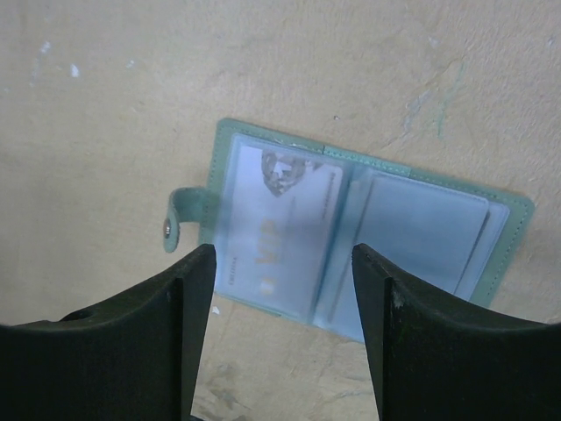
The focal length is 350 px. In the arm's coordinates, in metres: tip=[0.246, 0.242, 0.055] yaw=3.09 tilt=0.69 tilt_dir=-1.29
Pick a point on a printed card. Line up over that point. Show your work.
Printed card: at (276, 220)
Spot straight below the gripper: (301, 230)
Offset right in the picture ~ -0.014 m
Offset up in the picture ~ 0.004 m
Picture right, in the arm's axes = (cos(yaw), sin(yaw)) = (cos(3.09), sin(3.09)) = (-0.999, 0.052)
Picture up, in the arm's axes = (-sin(yaw), cos(yaw)) = (-0.052, -0.999)
Move = offset right * picture right + offset up * picture up = -0.014 * (-0.999, 0.052) + 0.004 * (-0.052, -0.999) = (0.014, -0.005) m
Goal = tip + move = (0.246, 0.242) + (0.014, -0.005) = (0.260, 0.237) m
Distance to move = sqrt(0.014**2 + (-0.005)**2) = 0.015 m
Lined up already (within 0.02 m)? 0.015 < 0.02, so yes
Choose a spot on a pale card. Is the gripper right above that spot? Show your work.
Pale card: at (421, 231)
Spot straight below the gripper: (301, 230)
Offset right in the picture ~ 0.059 m
Offset up in the picture ~ 0.004 m
Picture right, in the arm's axes = (cos(yaw), sin(yaw)) = (cos(3.09), sin(3.09)) = (-0.999, 0.052)
Picture up, in the arm's axes = (-sin(yaw), cos(yaw)) = (-0.052, -0.999)
Move = offset right * picture right + offset up * picture up = 0.059 * (-0.999, 0.052) + 0.004 * (-0.052, -0.999) = (-0.059, -0.001) m
Goal = tip + move = (0.246, 0.242) + (-0.059, -0.001) = (0.187, 0.241) m
Distance to move = sqrt((-0.059)**2 + (-0.001)**2) = 0.059 m
Lined up (within 0.02 m)? 0.059 >= 0.02, so no
